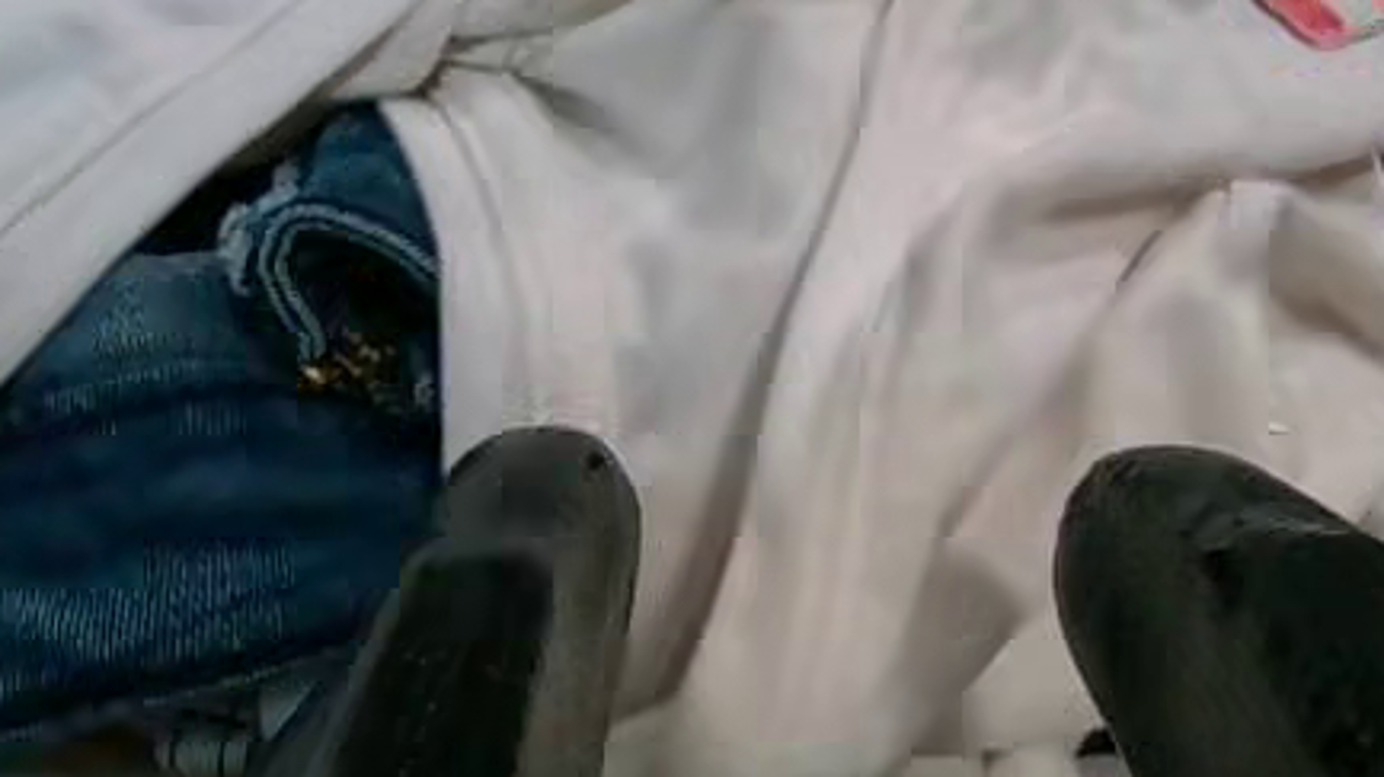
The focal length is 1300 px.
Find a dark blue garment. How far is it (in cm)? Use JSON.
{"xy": [177, 513], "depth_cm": 14.1}
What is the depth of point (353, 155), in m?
0.15
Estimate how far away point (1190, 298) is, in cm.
16.6
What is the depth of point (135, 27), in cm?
14.9
